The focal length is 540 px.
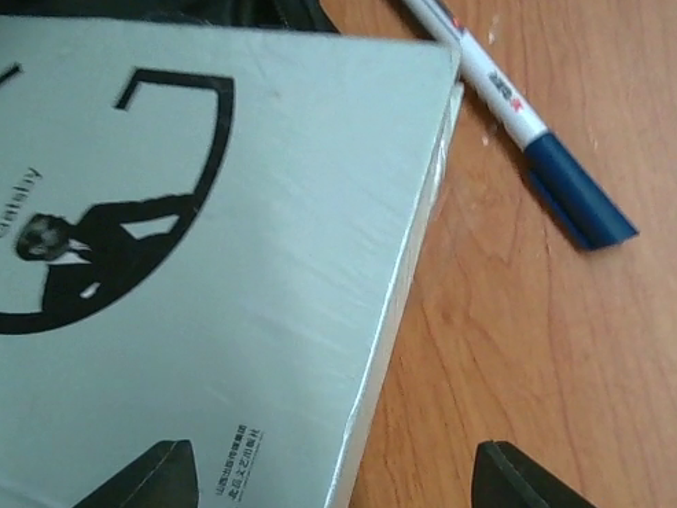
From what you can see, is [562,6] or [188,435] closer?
[188,435]

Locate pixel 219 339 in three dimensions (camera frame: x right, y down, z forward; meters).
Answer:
(-0.029, 0.021, 0.130)

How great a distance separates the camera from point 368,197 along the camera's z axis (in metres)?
0.138

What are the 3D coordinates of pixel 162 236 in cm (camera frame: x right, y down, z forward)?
(-4.7, -0.5, 14.4)

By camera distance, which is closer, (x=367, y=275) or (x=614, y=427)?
(x=367, y=275)

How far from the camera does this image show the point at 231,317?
132 millimetres

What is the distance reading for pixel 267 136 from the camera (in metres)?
0.149

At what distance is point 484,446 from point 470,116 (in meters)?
0.126

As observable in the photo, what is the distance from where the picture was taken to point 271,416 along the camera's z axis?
120mm

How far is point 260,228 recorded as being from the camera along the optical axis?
0.140 meters

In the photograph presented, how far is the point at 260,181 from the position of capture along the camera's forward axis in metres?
0.144

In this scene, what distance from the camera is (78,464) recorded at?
125 millimetres

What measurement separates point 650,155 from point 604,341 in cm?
6.0

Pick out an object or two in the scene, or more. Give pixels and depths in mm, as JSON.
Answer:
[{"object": "book", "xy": [159, 225], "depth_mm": 145}]

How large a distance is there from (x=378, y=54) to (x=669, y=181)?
0.098m

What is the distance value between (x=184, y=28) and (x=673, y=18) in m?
0.156

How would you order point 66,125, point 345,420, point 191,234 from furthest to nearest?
point 66,125, point 191,234, point 345,420

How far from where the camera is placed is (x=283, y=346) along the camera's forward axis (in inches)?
4.99
